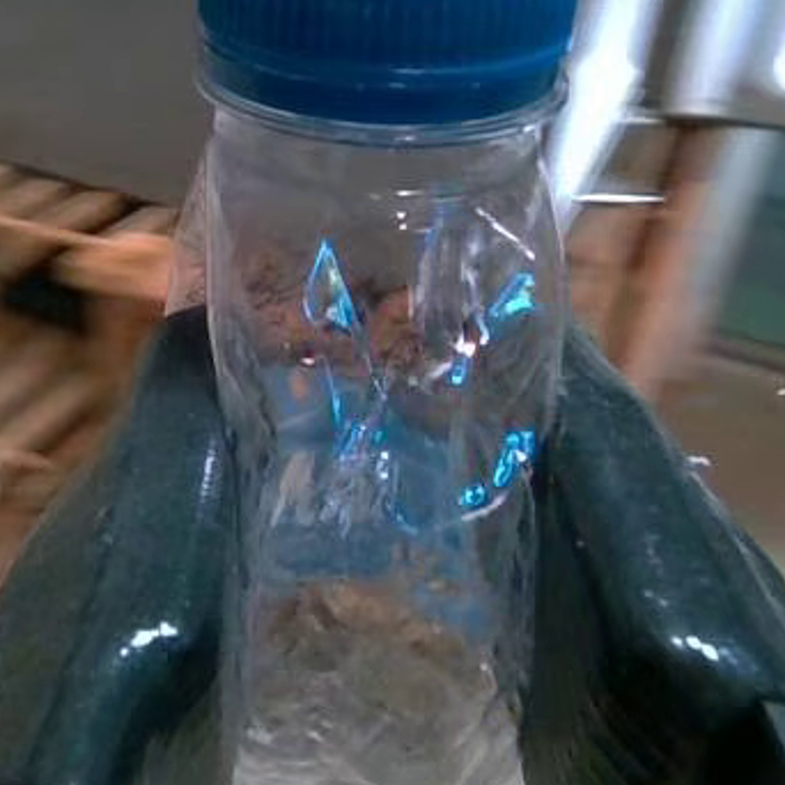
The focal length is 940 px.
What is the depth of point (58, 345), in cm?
70.1
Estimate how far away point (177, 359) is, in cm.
7.9
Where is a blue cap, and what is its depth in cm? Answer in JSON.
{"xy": [372, 8], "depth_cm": 6.2}
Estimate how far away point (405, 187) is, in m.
0.070
